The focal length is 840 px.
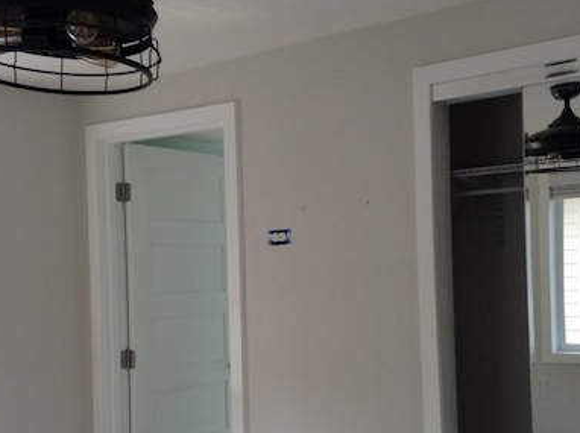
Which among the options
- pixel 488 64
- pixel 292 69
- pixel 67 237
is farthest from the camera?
pixel 67 237

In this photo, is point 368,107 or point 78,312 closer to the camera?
point 368,107

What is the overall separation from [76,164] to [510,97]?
222 centimetres

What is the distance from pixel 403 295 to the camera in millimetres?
3121

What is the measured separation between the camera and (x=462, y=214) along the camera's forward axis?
3.46 metres

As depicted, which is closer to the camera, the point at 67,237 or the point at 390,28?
the point at 390,28

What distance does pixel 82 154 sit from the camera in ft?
13.9

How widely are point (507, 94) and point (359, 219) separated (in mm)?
715

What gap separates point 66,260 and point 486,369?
2105 millimetres

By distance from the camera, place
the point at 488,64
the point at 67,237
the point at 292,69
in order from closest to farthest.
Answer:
1. the point at 488,64
2. the point at 292,69
3. the point at 67,237

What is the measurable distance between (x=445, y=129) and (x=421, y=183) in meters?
0.24

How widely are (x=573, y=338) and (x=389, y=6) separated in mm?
1336

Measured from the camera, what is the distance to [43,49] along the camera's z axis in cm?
178

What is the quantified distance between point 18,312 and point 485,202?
2195 mm

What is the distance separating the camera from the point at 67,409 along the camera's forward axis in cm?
412

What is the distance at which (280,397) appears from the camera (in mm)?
3439

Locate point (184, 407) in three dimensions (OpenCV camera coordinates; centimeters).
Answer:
(-56, 102, 442)

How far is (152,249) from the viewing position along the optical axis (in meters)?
4.32

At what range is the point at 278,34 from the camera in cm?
331

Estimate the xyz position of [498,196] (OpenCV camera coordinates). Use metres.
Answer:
(0.82, -0.08, 3.30)

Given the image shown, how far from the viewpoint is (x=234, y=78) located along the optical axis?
12.0ft

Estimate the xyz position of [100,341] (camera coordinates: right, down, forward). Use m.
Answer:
(-0.93, 0.61, 4.11)
